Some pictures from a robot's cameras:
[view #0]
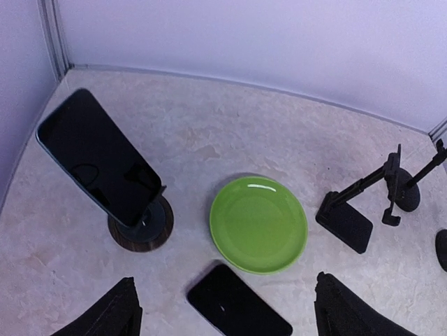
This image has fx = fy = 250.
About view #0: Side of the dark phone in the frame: left.
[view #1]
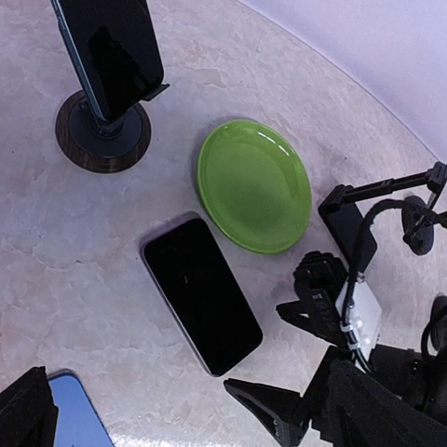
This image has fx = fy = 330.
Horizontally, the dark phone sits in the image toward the left.
